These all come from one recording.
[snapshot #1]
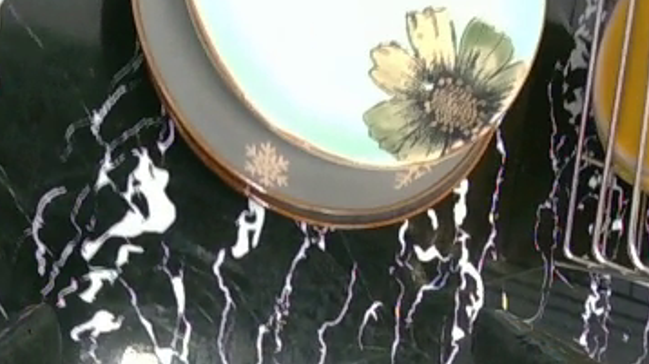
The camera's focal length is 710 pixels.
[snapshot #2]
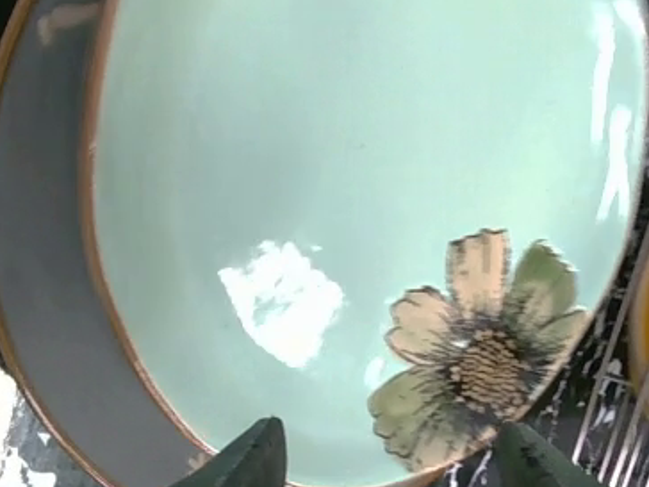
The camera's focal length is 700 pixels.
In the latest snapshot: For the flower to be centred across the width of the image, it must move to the left.
